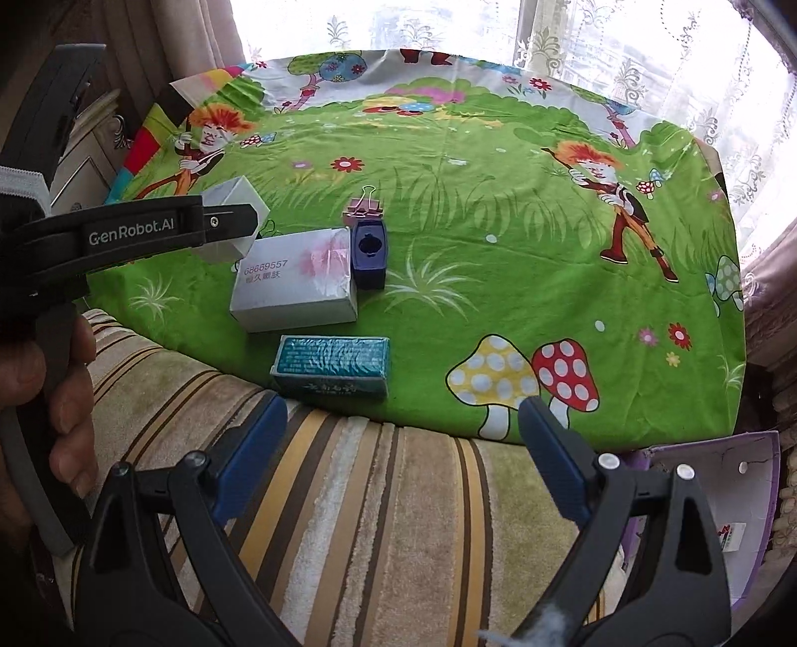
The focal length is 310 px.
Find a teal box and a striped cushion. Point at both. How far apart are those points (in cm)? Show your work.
Teal box: at (311, 362), depth ~ 17.1 cm
Striped cushion: at (372, 533), depth ~ 10.0 cm
Offset in the image plane ~ 7.3 cm
Depth offset = 17.1 - 10.0 = 7.1 cm
Straight-line distance = sqrt(offset in the image plane**2 + depth offset**2) = sqrt(7.3**2 + 7.1**2) = 10.2 cm
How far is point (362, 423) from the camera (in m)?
0.169
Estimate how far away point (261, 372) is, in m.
0.197
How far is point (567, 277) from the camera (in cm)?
23.5
